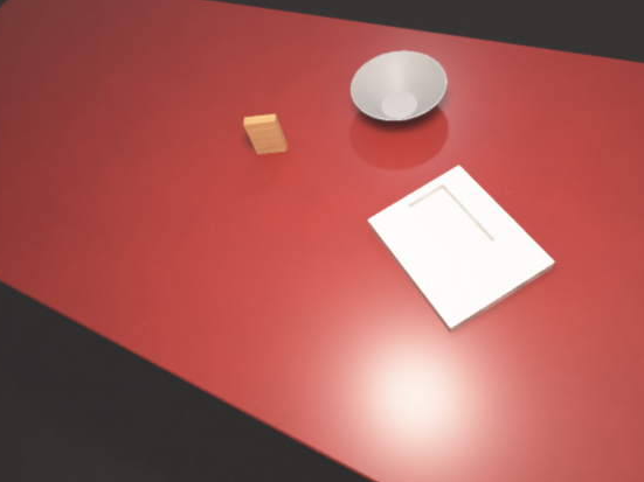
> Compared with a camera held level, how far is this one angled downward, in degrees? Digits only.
61
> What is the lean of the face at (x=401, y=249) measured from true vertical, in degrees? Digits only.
89
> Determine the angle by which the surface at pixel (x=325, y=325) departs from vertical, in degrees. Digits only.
90
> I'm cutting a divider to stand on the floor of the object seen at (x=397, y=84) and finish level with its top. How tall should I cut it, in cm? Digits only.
3.9
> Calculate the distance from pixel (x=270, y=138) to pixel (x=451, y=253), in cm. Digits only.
26.7
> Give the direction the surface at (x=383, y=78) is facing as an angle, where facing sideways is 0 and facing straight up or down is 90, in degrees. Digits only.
43
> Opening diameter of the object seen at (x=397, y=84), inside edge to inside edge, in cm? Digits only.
11.6
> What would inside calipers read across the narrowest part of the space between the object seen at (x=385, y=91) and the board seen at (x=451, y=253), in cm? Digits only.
7.6
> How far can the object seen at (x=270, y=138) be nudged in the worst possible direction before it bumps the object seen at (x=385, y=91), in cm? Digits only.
9.9
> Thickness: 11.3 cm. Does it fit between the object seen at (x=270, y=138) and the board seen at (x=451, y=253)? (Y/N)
Y
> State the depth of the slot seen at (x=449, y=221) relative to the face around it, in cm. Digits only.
1.1
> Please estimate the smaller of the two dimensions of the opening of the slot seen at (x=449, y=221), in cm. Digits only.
4.9
